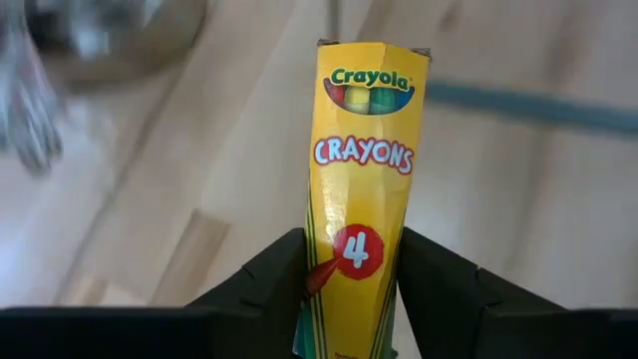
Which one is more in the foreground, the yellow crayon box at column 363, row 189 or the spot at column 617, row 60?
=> yellow crayon box at column 363, row 189
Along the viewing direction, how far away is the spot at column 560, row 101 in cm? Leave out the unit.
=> 18.2
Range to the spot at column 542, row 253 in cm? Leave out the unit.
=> 16.4
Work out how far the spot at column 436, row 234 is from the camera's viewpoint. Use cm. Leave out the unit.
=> 16.8
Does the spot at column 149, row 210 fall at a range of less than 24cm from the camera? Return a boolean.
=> True
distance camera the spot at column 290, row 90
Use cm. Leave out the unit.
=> 19.0
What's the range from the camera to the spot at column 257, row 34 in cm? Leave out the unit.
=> 20.0
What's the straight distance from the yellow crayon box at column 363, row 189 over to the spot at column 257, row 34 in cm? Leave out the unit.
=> 15.5
